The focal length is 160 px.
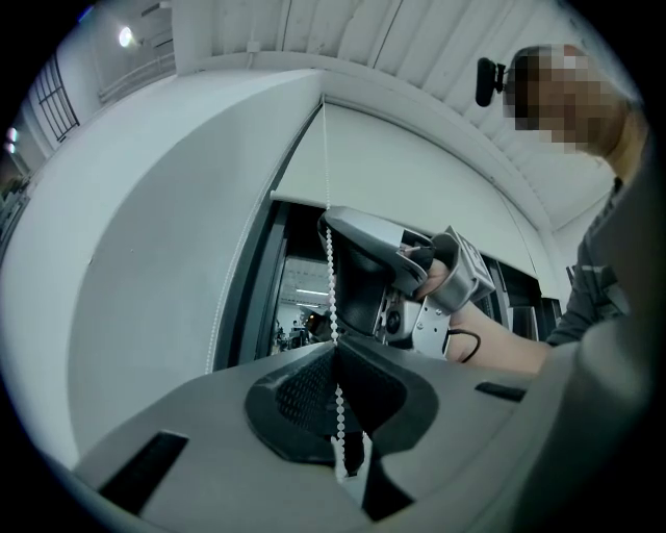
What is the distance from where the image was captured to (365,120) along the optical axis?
0.732 meters

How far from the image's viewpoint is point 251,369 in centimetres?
6.0

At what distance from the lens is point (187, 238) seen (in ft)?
0.464

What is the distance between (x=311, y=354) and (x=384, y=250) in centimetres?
10.1

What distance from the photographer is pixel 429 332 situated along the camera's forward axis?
0.365 feet

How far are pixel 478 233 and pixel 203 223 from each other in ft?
2.741

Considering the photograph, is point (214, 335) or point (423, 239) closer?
point (423, 239)

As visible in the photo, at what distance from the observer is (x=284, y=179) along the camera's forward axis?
0.366 m

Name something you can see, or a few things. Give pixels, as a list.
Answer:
- white bead chain [330, 274]

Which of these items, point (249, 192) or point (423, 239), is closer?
point (423, 239)

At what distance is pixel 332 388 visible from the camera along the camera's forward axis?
91mm

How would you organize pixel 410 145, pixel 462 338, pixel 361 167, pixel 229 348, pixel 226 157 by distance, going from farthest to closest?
pixel 410 145 → pixel 361 167 → pixel 229 348 → pixel 226 157 → pixel 462 338

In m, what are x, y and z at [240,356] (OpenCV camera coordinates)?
(-0.174, 0.176, 0.247)

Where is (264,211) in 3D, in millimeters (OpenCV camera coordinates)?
(-163, -125, 348)

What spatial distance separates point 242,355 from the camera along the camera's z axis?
0.249m

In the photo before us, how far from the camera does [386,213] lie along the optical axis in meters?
0.392

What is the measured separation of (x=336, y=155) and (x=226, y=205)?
1.357 feet

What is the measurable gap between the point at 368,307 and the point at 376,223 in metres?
0.082
